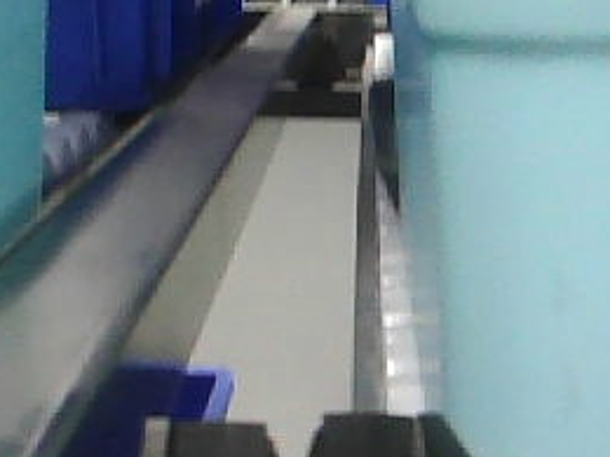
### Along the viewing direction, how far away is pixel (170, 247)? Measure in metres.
0.348 m

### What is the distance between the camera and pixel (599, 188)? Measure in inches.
7.6 in

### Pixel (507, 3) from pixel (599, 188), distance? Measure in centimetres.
3.4 cm

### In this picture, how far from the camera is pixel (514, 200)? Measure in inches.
7.8 in

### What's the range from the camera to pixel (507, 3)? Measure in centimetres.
18.8 cm

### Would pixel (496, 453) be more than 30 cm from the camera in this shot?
no

